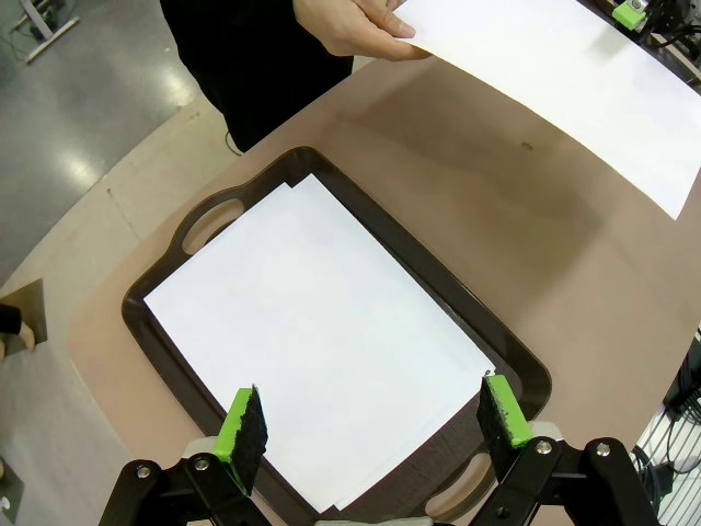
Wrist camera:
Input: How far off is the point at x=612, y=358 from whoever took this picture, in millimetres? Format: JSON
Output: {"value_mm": 396}
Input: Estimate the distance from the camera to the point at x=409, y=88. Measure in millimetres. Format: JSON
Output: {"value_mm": 491}
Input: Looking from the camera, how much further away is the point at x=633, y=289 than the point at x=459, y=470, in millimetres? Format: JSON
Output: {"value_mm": 55}
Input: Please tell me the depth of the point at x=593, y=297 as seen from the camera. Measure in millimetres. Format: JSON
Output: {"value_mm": 416}
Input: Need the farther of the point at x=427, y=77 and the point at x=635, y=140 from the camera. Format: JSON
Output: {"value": "point at x=427, y=77"}
